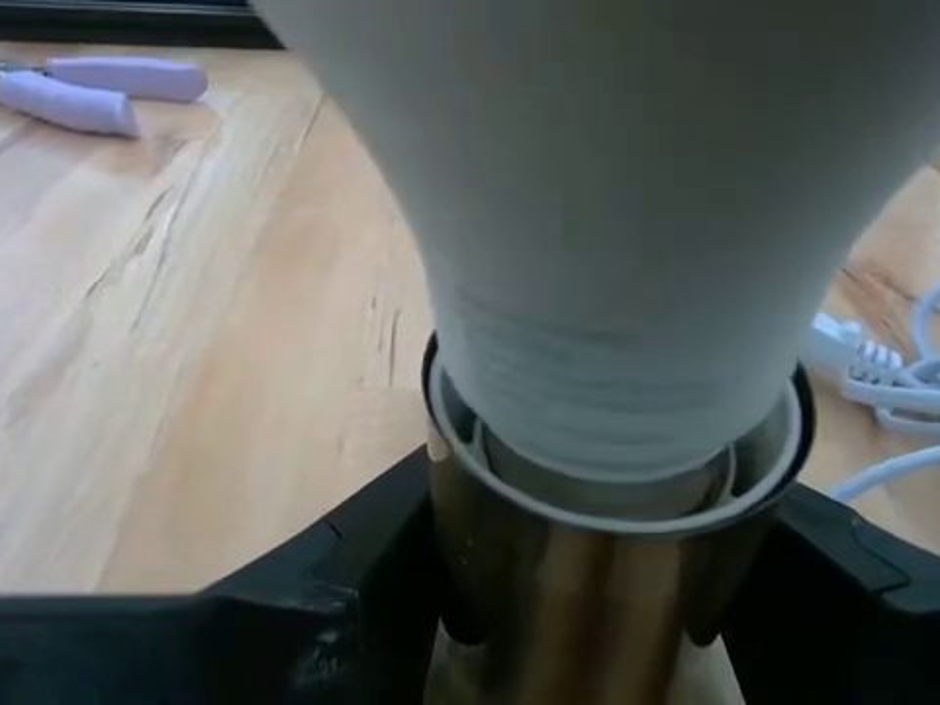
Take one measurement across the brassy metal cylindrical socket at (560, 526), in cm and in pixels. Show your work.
Actual span ≈ 4.0 cm
Edges: (435, 523), (763, 533)
Span in the image = √((763 - 435)² + (533 - 523)²) = 328 px
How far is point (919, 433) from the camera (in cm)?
15.5
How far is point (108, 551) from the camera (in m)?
0.134
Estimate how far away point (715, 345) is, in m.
0.057
